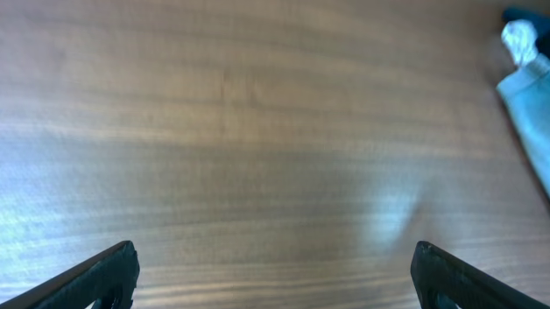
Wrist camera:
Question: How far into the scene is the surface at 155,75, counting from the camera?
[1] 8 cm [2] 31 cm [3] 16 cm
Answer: 2

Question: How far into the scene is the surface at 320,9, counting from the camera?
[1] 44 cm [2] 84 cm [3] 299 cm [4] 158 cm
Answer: 1

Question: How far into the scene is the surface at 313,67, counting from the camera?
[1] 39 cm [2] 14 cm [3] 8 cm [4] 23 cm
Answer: 1

